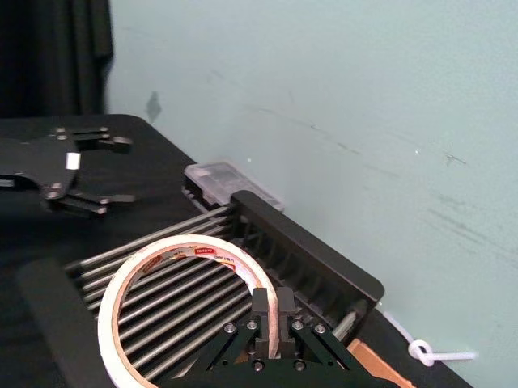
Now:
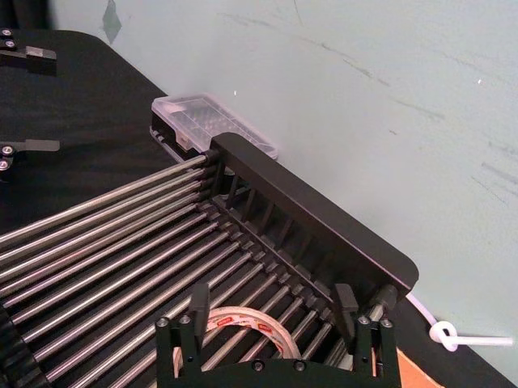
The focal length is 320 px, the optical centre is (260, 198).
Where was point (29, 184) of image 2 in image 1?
[95, 230]
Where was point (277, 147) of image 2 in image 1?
[282, 201]
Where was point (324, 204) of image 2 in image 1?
[314, 242]
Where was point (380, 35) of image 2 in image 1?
[350, 120]
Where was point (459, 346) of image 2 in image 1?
[435, 362]
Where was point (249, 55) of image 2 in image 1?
[260, 132]
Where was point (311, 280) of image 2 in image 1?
[307, 303]
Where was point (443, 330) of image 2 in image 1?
[420, 347]
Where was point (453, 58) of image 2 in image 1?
[398, 136]
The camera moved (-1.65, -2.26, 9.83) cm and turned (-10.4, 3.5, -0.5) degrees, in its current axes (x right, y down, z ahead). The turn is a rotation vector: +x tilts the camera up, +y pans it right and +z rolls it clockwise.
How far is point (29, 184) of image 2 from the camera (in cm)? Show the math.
Match in image 1: (95, 230)
Lens distortion: small
Without the rotation = (95, 230) rotated by (10.4, -3.5, 0.5) degrees = (70, 170)
Shift in x = 70 − 29 = 41 px
Pixels from centre = 70 − 260 = -190 px
Depth = (focal length × move right − pixels from centre × move ahead) ÷ shift = (320 × (-1.65) − (-190) × 9.83) ÷ 41 = (-528 − (-1867.7)) ÷ 41 = 1339.7 ÷ 41 = 32.7 cm
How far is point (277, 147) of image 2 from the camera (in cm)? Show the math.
Match in image 1: (282, 201)
Lens distortion: small
Without the rotation = (282, 201) rotated by (10.4, -3.5, 0.5) degrees = (263, 143)
Shift in x = 263 − 277 = -14 px
Pixels from centre = 263 − 260 = 3 px
Depth = (focal length × move right − pixels from centre × move ahead) ÷ shift = (320 × (-1.65) − 3 × 9.83) ÷ (-14) = (-528 − 29.49) ÷ (-14) = -557.49 ÷ (-14) = 39.8 cm
